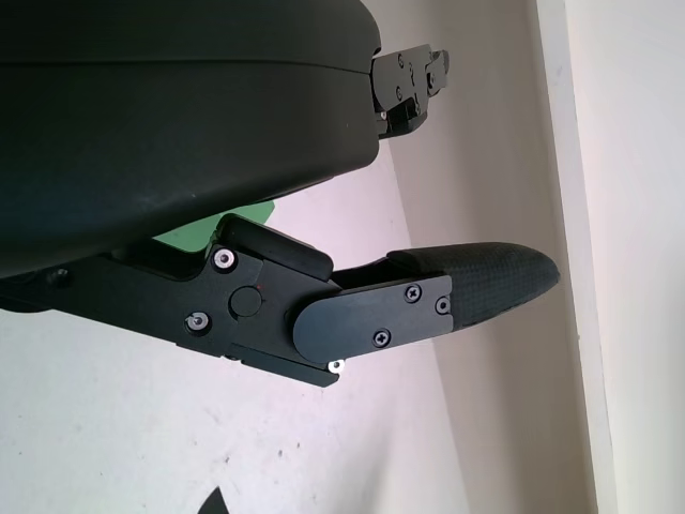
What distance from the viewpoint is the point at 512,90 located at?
495 mm

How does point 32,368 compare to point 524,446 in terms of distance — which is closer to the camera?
point 32,368

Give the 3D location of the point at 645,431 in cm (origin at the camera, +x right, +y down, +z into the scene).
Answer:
(47.4, 27.8, 64.8)

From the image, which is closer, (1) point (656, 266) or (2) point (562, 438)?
(1) point (656, 266)

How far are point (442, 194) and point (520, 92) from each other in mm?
153

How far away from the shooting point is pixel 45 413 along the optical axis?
14.5 cm

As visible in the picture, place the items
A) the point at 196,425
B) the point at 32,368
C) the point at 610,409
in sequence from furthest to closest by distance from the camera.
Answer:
the point at 610,409 → the point at 196,425 → the point at 32,368

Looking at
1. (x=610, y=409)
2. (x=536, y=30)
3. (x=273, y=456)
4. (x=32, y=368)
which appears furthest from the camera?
(x=610, y=409)

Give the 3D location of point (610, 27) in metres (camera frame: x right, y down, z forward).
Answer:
(0.299, -0.251, 0.463)

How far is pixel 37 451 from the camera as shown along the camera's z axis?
0.466 feet

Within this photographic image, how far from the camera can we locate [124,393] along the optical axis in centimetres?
17.4

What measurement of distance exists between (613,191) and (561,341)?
0.21m

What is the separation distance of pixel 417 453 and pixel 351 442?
204 millimetres

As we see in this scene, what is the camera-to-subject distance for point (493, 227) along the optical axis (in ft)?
1.87

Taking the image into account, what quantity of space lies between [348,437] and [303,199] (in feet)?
0.67

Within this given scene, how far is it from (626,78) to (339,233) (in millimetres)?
383

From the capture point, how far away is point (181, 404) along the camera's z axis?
0.20 meters

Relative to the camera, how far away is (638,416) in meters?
0.64

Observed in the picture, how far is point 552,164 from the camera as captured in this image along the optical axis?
512 millimetres

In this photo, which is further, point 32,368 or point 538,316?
point 538,316

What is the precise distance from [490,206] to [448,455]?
40.3 centimetres

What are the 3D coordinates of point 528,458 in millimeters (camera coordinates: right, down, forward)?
(314, 347, 700)

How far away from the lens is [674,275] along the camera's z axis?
54.7cm
